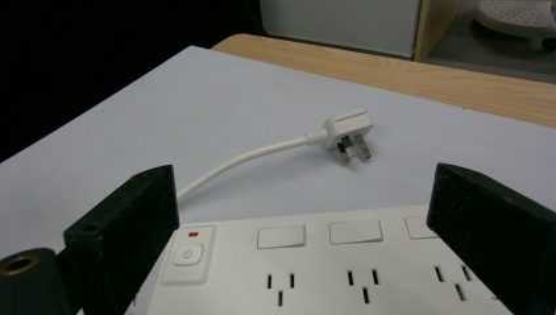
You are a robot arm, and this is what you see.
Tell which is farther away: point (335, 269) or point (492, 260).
point (335, 269)
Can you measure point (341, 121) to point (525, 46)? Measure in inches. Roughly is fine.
62
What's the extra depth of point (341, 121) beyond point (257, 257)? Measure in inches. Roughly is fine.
2
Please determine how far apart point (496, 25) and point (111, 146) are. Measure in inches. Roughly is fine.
67
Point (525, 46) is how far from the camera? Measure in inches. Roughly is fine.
51
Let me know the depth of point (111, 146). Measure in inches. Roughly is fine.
12
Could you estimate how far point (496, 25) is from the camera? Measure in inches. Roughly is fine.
53
